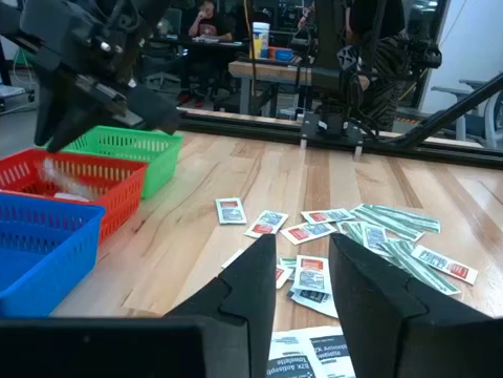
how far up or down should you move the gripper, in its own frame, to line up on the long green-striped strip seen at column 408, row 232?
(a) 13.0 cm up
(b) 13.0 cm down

b

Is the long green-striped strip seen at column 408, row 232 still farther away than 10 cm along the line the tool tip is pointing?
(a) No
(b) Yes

b

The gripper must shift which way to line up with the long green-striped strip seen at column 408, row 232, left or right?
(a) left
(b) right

b

